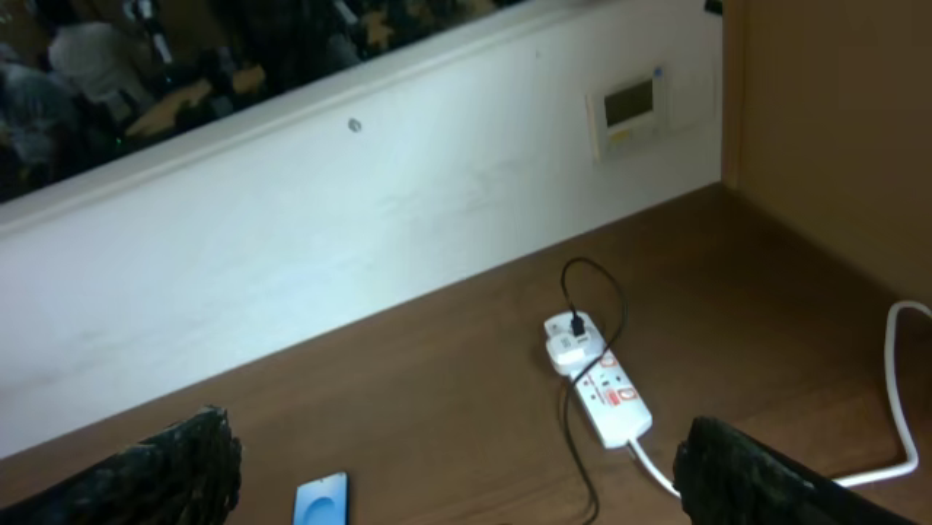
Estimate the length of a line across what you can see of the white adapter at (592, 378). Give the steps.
Physical size ≈ 6.5 cm
Edges: (575, 389), (617, 363)
Size in pixels = √((617 − 575)² + (389 − 363)²) = 49 px
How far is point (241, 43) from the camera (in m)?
0.605
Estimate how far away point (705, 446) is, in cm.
8.6
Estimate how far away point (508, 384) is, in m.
0.663
